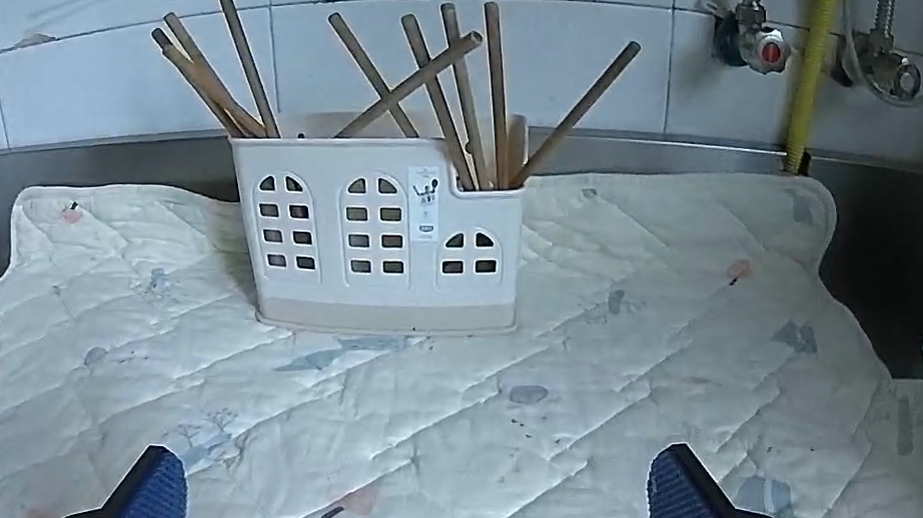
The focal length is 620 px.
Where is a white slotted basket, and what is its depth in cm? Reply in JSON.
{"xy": [366, 233], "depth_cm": 40.2}
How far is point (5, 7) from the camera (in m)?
0.481
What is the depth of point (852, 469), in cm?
27.8
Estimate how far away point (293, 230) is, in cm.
40.9
